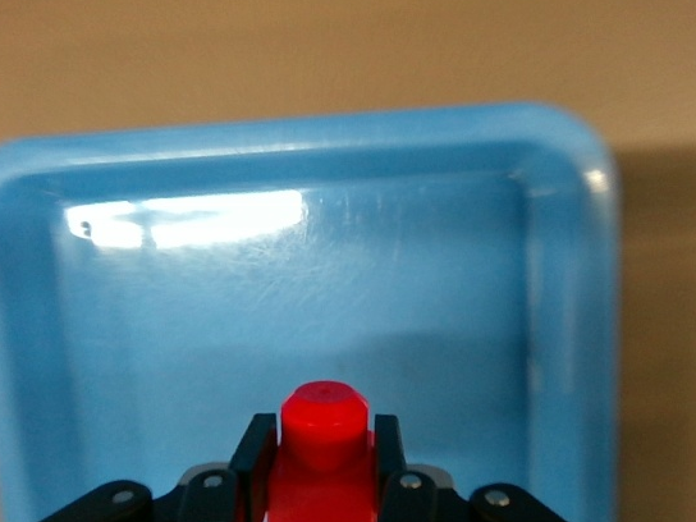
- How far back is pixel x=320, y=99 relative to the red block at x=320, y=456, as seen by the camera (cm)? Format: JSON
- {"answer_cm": 8.8}
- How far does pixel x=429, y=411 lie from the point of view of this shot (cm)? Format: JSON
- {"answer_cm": 23.2}
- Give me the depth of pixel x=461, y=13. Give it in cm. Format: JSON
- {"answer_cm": 21.3}
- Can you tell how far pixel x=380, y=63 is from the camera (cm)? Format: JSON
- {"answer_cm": 21.7}
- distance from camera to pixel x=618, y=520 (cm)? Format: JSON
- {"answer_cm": 23.3}
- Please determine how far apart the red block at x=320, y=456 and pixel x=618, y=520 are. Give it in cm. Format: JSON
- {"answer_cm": 18.7}
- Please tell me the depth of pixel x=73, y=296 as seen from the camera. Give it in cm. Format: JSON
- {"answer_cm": 23.3}
